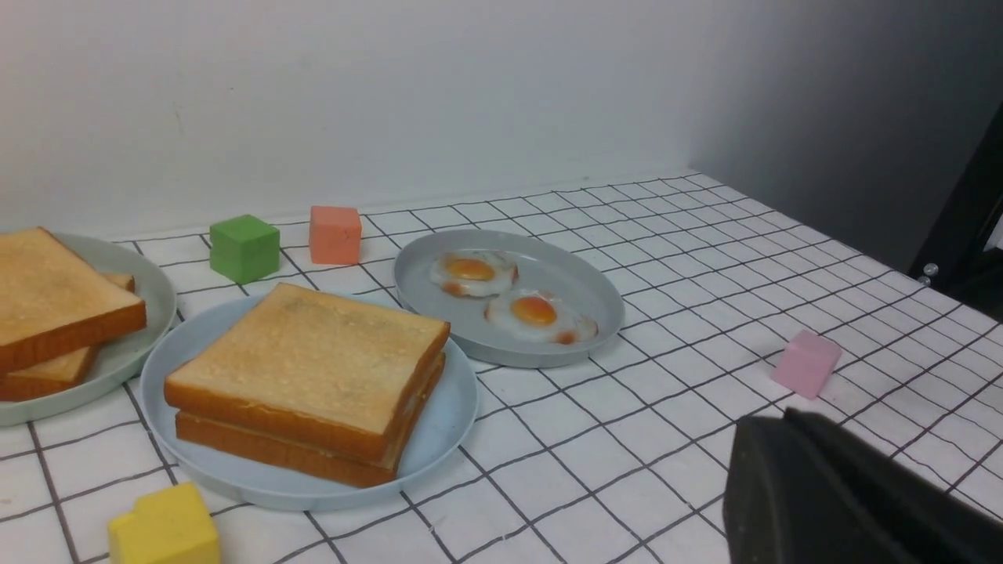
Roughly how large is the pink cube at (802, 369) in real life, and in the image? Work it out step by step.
True size ~ 4.8 cm
Opposite edges: (792, 390), (821, 336)
Size in the image = sqrt((821 - 792)**2 + (390 - 336)**2) = 61 px
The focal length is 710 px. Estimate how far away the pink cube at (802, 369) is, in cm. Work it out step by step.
Depth = focal length * true size / size in the image = 710 * 4.8 / 61 = 55.9 cm
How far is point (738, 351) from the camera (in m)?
0.580
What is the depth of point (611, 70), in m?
0.786
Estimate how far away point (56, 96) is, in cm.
47.8
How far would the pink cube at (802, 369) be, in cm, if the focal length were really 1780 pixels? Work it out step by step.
Depth = focal length * true size / size in the image = 1780 * 4.8 / 61 = 140.1 cm
